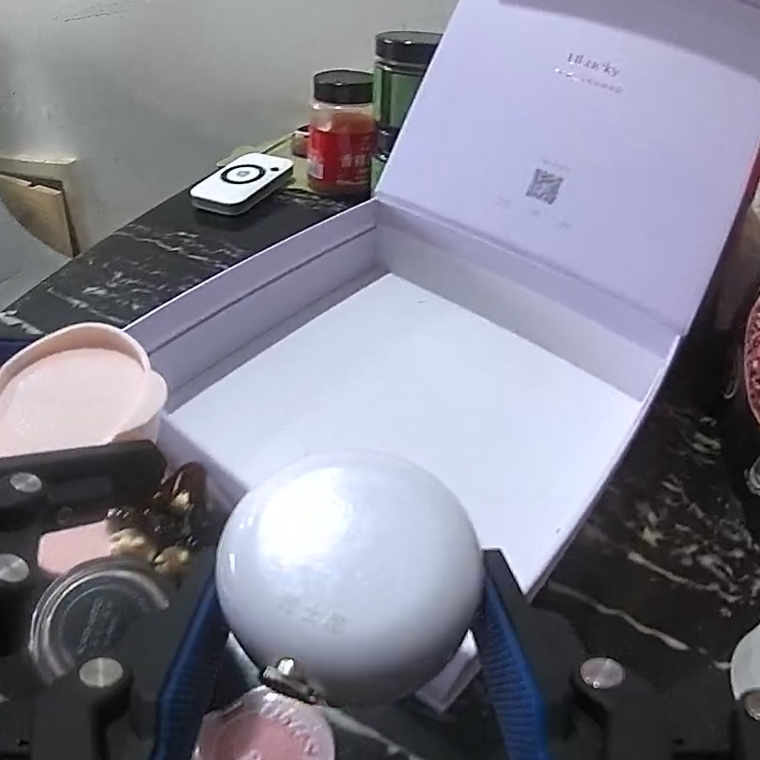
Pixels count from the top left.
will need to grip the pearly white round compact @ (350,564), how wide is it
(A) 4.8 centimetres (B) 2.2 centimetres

(A)

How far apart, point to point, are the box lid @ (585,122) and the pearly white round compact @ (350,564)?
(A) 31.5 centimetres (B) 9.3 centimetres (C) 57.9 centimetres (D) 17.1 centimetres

(A)

